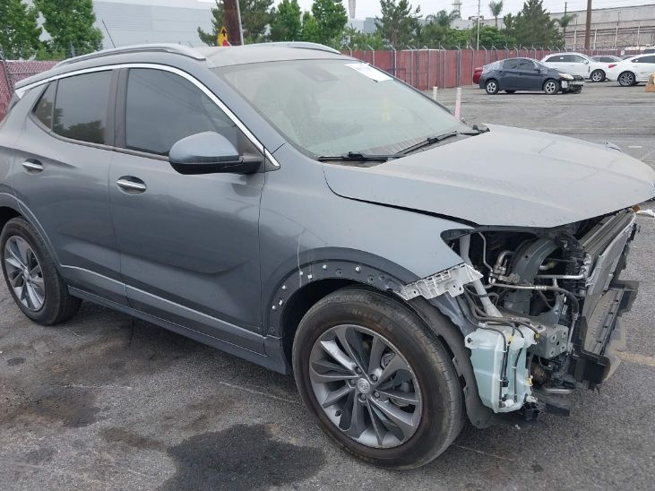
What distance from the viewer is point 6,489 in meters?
2.81

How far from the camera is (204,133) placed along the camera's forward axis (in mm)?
2912

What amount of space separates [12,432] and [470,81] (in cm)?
3923

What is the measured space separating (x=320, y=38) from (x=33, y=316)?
46471 mm

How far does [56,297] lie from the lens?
4.30 meters

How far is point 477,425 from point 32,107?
11.6 ft

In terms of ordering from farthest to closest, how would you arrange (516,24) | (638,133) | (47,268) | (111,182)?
(516,24)
(638,133)
(47,268)
(111,182)

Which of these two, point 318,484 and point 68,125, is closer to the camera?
point 318,484

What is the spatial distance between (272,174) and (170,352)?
5.73 feet

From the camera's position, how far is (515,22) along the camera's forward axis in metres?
71.6

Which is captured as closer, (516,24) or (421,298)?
(421,298)

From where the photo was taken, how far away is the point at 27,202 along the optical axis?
4.16 metres

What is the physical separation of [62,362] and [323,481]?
212 centimetres

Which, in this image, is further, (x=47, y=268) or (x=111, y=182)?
(x=47, y=268)

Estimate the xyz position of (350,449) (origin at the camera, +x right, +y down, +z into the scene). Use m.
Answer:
(0.11, 0.93, 2.89)

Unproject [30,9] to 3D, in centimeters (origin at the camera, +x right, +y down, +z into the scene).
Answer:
(-1787, -1422, 3784)

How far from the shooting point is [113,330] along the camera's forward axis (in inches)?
177

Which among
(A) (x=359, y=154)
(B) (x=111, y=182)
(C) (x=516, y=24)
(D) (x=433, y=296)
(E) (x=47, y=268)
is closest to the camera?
(D) (x=433, y=296)

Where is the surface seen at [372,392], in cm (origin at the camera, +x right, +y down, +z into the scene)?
(20, 65, 278)

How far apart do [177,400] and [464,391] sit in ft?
5.70

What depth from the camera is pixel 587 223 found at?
9.85ft

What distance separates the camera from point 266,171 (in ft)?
9.66

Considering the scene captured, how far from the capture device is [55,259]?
4.15 meters
